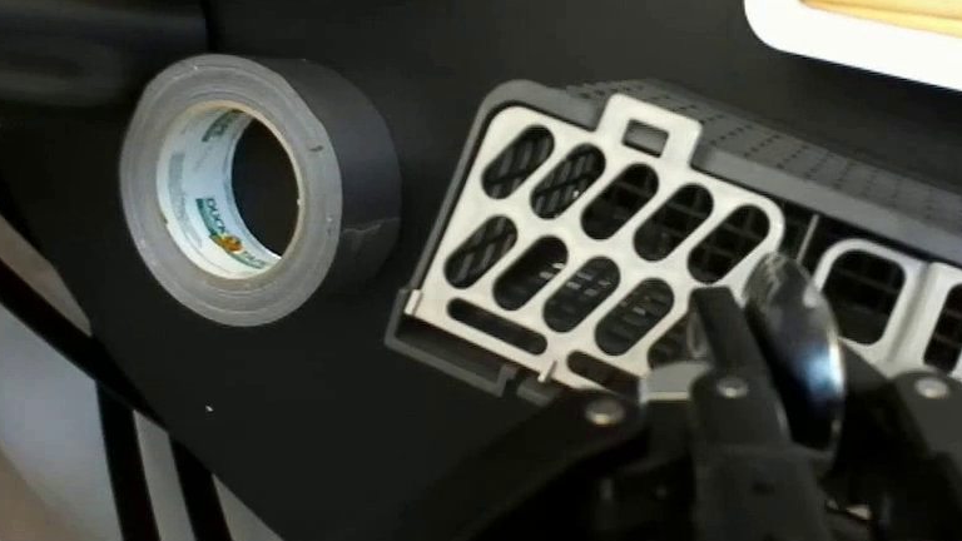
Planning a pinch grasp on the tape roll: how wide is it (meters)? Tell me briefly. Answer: My estimate is 0.128 metres.
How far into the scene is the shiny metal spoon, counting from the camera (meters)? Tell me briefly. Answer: Depth: 0.140 metres.
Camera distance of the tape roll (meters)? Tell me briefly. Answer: It's roughly 0.383 metres from the lens.
